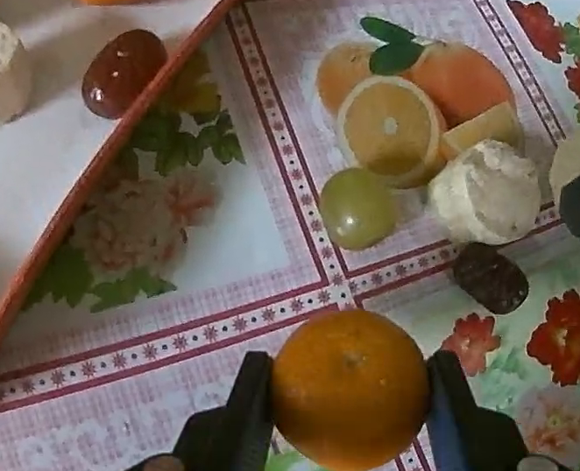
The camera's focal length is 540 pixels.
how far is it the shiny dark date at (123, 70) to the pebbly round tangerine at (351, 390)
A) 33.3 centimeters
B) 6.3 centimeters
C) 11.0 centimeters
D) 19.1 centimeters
C)
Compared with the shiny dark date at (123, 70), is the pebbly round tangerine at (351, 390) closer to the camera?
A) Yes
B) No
A)
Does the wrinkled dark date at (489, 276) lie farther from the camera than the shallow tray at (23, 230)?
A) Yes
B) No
A)
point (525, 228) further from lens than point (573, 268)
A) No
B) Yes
A)
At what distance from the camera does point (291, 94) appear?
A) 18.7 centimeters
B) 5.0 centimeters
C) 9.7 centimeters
A)
